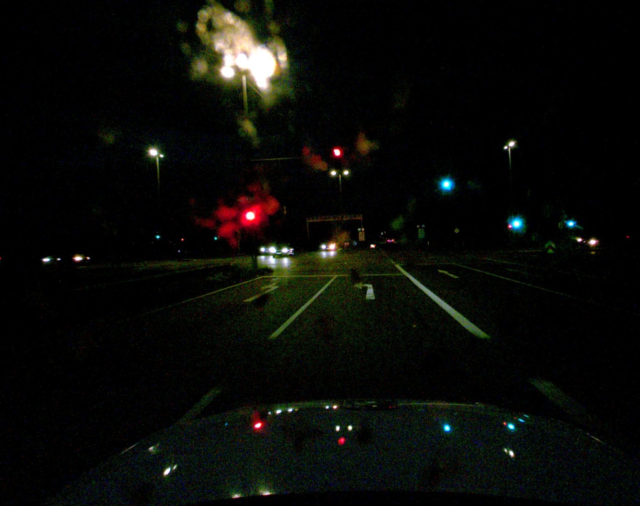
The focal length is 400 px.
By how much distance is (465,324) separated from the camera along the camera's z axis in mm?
7344

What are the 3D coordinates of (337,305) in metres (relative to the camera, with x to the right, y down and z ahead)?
(0.48, 1.32, 10.40)

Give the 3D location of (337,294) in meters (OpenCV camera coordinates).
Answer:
(0.57, 1.26, 12.49)

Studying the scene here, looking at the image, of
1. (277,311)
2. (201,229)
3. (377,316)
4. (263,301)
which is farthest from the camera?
(201,229)

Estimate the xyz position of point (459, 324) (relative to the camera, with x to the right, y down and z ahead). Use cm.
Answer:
(259, 132, 735)

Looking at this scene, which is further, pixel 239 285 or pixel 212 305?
pixel 239 285

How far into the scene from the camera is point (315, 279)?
59.3 feet

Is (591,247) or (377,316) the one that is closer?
(377,316)

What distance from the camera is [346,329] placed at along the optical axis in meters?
7.32

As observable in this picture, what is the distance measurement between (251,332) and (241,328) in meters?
0.55

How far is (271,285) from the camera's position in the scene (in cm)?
1614

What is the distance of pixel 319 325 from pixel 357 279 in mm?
9583

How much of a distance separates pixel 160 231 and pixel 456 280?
36.4 meters

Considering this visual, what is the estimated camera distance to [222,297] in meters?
12.8

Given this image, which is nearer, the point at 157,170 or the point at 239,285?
the point at 239,285

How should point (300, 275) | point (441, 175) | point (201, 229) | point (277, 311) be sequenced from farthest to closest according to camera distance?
point (201, 229) > point (441, 175) > point (300, 275) > point (277, 311)

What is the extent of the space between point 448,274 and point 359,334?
12503 millimetres

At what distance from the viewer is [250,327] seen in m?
7.94

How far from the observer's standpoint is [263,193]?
23.1 m

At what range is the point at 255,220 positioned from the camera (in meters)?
23.2

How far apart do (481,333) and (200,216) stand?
66161 millimetres

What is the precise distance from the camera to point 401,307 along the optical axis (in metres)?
9.50

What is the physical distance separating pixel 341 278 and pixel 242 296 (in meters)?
6.15
